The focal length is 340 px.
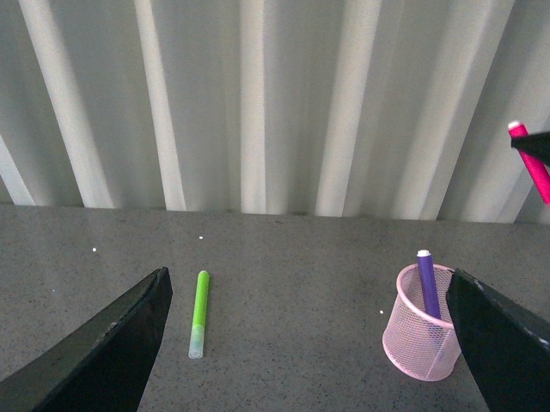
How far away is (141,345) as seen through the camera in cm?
8.2

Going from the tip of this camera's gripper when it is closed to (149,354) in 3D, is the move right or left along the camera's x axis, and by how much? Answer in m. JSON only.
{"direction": "left", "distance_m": 0.041}

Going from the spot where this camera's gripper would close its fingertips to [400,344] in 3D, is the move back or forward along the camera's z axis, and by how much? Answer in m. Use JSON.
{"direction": "forward", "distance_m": 0.274}

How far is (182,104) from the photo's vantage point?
0.546 metres

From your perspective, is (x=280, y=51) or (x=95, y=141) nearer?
(x=280, y=51)

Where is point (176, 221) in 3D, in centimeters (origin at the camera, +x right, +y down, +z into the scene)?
(-18.0, 1.9, 62.6)

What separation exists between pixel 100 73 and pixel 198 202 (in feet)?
0.879

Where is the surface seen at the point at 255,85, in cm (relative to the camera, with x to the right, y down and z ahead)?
(-3.0, -19.1, 52.3)

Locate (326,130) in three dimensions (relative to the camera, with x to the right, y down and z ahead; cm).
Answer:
(8.9, -14.0, 59.7)

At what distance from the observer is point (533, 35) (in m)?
0.517

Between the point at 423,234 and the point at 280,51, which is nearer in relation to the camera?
the point at 280,51

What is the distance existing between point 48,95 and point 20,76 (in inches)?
1.79

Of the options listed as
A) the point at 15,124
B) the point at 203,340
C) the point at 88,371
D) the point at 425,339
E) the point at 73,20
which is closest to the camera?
the point at 88,371

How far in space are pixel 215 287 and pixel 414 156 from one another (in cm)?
41.7

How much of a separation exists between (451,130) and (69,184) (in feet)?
2.312

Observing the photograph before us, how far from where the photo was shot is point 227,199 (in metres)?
0.703

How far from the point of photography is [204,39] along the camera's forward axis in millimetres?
521

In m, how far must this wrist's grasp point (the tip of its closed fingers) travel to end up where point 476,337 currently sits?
0.046

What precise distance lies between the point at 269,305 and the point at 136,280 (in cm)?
19.6

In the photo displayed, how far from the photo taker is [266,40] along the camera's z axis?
18.99 inches

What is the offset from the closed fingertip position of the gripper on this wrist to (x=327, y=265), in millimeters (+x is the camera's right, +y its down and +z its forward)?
(74, 65, 437)

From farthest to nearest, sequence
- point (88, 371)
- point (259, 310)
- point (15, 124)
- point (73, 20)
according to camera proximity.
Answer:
point (15, 124), point (73, 20), point (259, 310), point (88, 371)

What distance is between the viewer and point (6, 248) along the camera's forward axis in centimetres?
53.9

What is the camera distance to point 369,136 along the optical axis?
1.916 ft

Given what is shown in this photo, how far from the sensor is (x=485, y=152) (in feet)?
2.050

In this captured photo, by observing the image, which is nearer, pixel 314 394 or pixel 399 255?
pixel 314 394

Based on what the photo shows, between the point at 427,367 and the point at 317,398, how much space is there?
12.4 centimetres
